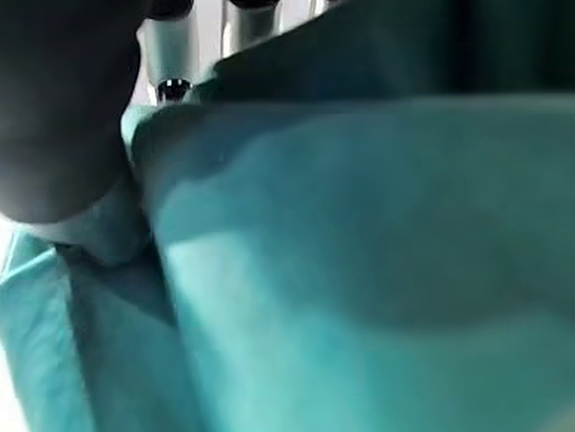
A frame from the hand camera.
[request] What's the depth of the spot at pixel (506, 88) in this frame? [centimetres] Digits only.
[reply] 9
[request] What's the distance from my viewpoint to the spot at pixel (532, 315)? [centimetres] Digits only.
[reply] 8
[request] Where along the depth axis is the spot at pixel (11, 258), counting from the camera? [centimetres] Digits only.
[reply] 9
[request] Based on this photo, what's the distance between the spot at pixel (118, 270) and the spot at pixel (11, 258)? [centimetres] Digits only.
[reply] 2
